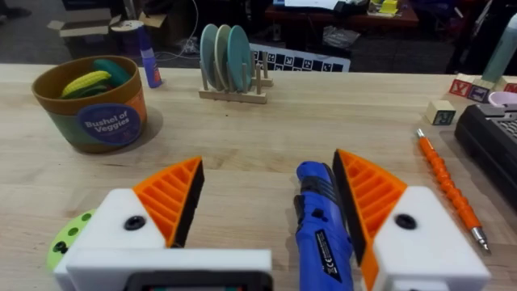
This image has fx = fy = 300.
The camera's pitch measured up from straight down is 50°.
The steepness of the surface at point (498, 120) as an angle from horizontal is 8°.
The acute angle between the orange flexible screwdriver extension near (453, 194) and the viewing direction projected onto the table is 2°.
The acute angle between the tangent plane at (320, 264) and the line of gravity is 79°.
